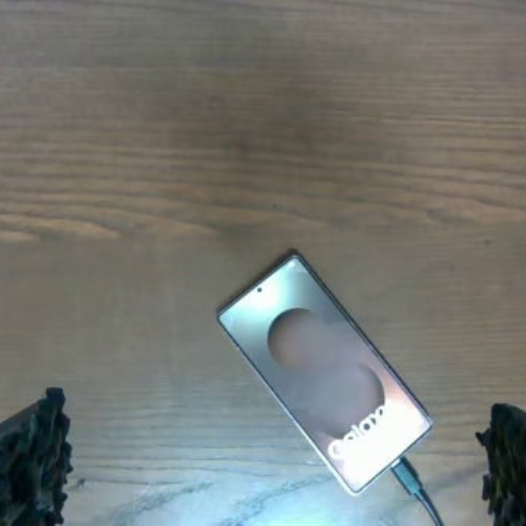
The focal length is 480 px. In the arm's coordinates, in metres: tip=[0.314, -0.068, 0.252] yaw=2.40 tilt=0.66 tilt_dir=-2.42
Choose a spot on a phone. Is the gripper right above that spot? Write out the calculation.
Phone: at (342, 395)
Spot straight below the gripper: (255, 378)
Gap right in the picture ≈ 0.064 m
Gap up in the picture ≈ -0.011 m
Picture right, in the arm's axes = (cos(yaw), sin(yaw)) = (cos(2.40), sin(2.40)) = (-0.737, 0.675)
Picture up, in the arm's axes = (-sin(yaw), cos(yaw)) = (-0.675, -0.737)
Move = gap right × picture right + gap up × picture up = 0.064 × (-0.737, 0.675) + (-0.011) × (-0.675, -0.737) = (-0.040, 0.051) m
Target = tip + move = (0.314, -0.068) + (-0.040, 0.051) = (0.274, -0.017) m
Distance to move = √((-0.040)² + 0.051²) = 0.065 m
Lined up (within 0.02 m)? 0.065 ≥ 0.02, so no
